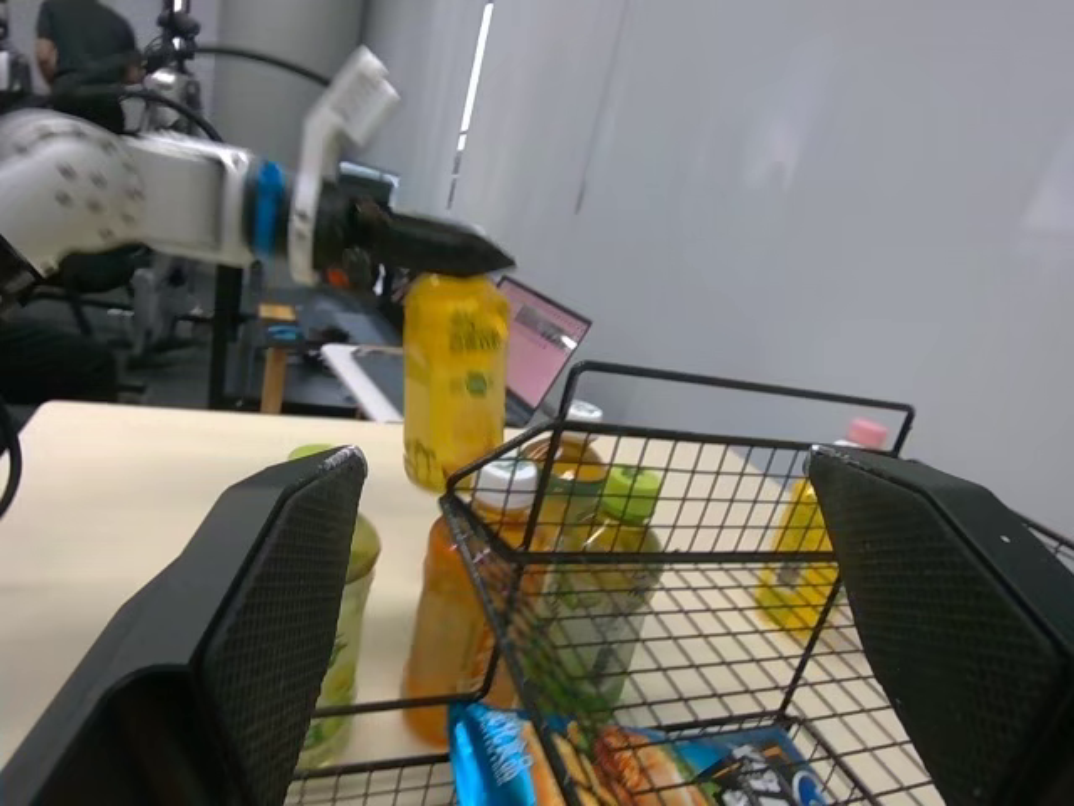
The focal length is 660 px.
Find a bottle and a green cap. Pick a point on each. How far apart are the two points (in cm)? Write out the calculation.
Bottle: at (457, 326), depth: about 32.4 cm
Green cap: at (631, 487), depth: about 33.0 cm
Offset across the image: about 11.8 cm
Depth offset = 33.0 - 32.4 = 0.6 cm
Straight-line distance = sqrt(offset across the image^2 + depth offset^2) = sqrt(11.8^2 + 0.6^2) = 11.8 cm
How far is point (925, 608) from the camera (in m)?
0.07
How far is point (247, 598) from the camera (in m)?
0.06
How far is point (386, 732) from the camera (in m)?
0.34
